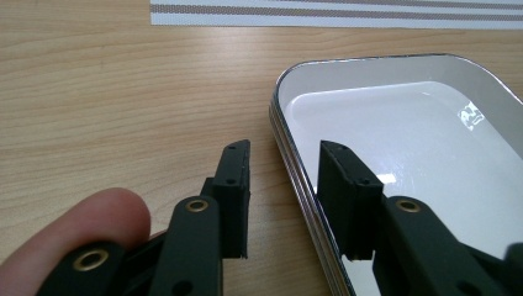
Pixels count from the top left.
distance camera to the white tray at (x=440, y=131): 17.2 centimetres
